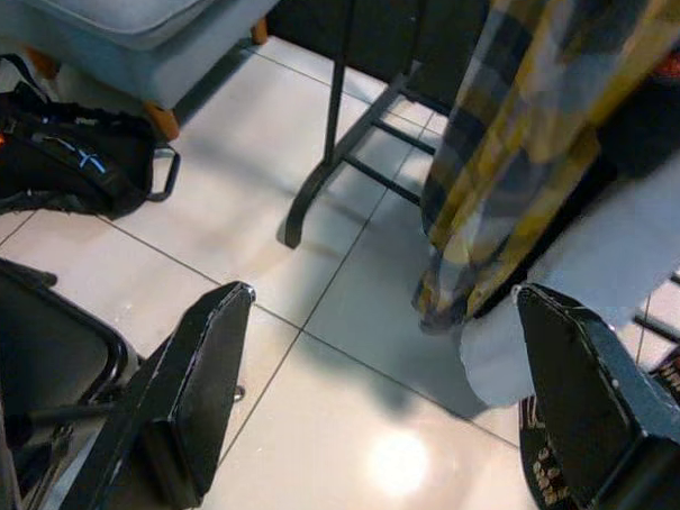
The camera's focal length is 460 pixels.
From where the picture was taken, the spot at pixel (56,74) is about 36.4 inches away.
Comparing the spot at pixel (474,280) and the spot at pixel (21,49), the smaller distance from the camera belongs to the spot at pixel (474,280).
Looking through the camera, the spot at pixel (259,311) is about 31.3 inches away.
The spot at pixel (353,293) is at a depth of 32.5 inches.
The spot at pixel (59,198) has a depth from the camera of 32.9 inches.
